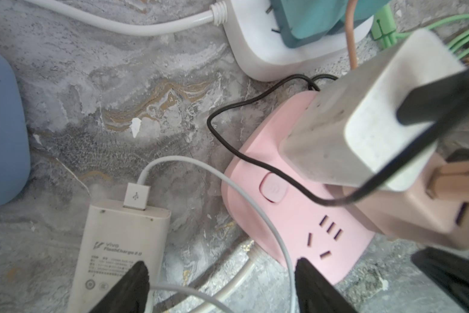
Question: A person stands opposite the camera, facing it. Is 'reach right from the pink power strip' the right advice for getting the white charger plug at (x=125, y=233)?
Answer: Yes.

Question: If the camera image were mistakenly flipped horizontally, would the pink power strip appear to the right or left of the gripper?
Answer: Left.

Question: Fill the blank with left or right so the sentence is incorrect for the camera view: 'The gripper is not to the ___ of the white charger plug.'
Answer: Right.

